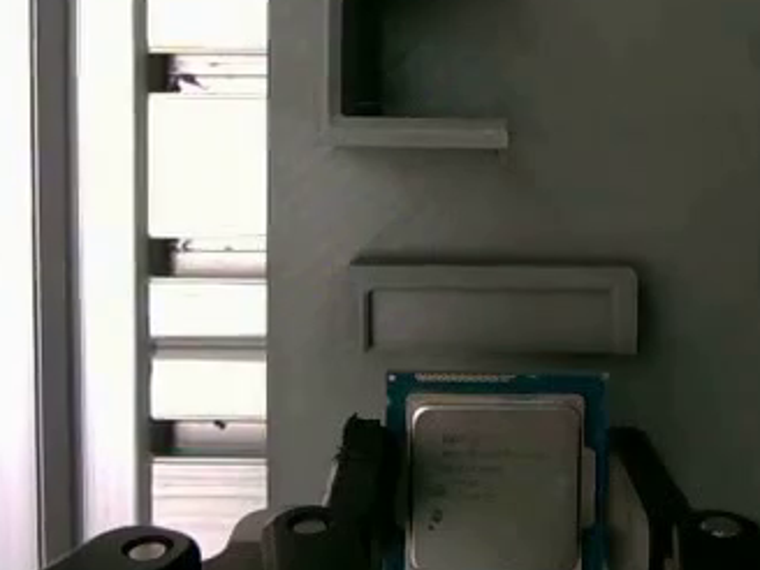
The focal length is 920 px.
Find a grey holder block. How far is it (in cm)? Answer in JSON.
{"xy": [418, 307], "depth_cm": 18.4}
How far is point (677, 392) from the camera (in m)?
0.195
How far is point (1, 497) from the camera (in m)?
0.199
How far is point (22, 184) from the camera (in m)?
0.197
